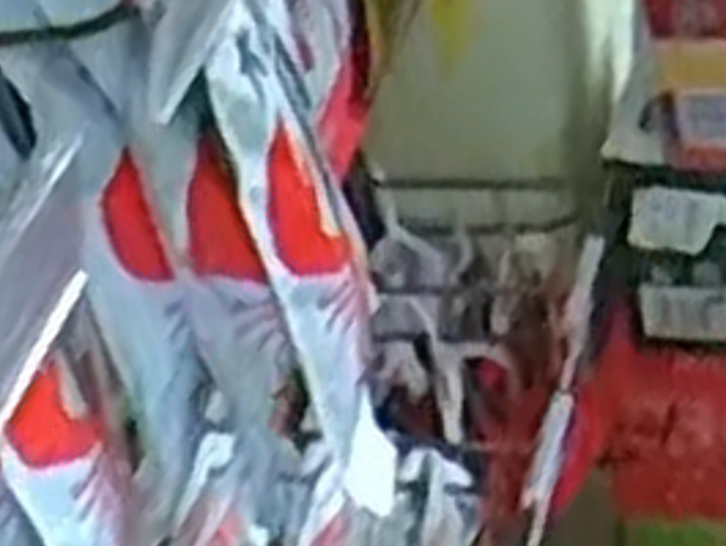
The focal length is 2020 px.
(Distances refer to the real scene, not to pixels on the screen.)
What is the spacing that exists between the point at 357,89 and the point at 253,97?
0.251 m

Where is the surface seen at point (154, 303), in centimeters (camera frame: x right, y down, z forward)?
(-7.0, 1.0, 71.1)

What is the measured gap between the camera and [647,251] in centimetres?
111.6

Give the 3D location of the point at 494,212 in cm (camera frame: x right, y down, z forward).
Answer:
(6.6, -3.0, 101.6)

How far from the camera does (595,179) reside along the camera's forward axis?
1.092 meters

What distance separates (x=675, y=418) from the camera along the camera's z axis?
1.187 m

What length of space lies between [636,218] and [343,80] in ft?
0.950

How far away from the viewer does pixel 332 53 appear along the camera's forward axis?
0.852m

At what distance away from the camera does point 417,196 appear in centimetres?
100.7

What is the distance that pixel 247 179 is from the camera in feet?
2.127

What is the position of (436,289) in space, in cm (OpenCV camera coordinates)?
(3.6, 0.8, 98.6)

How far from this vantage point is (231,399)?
2.408 ft

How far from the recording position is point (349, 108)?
0.878 m

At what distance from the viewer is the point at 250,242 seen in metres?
0.671
